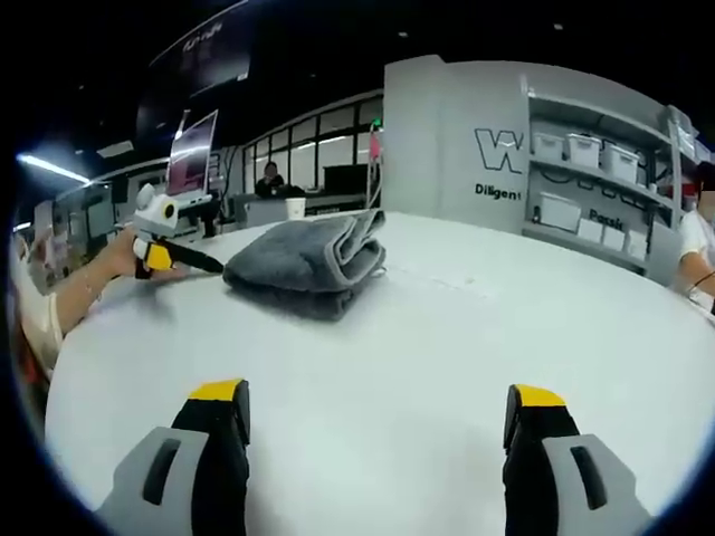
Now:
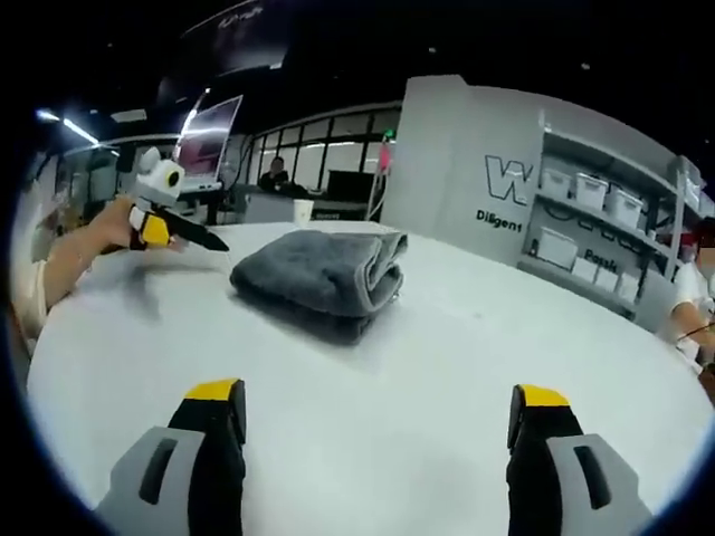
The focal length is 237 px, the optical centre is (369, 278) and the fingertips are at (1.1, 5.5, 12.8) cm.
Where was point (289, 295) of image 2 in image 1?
[271, 281]
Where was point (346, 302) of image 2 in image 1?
[322, 278]
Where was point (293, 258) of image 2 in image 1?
[274, 248]
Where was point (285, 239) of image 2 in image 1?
[269, 233]
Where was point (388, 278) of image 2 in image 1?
[365, 253]
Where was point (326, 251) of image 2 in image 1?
[305, 237]
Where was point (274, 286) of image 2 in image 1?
[258, 276]
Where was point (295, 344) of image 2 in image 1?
[285, 328]
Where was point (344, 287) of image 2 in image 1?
[318, 265]
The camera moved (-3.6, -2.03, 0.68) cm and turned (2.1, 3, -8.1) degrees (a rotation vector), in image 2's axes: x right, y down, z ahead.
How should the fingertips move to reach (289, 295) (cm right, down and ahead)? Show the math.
In image 1: (271, 281)
Lens distortion: too large to triangulate
Estimated depth ~ 22.8 cm
Right of the camera ~ -8.0 cm
Down from the camera ~ 1.7 cm
From the fingertips = (right, down, depth) - fingertips = (-8.0, 1.7, 22.8) - (1.1, 5.5, 12.8) = (-9.1, -3.8, 10.0) cm
Would the fingertips close on that exact spot? no
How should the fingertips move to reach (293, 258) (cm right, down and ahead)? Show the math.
In image 1: (274, 248)
Lens distortion: too large to triangulate
Estimated depth ~ 26.5 cm
Right of the camera ~ -8.9 cm
Down from the camera ~ -2.4 cm
From the fingertips = (right, down, depth) - fingertips = (-8.9, -2.4, 26.5) - (1.1, 5.5, 12.8) = (-10.0, -7.9, 13.7) cm
Would the fingertips close on that exact spot? no
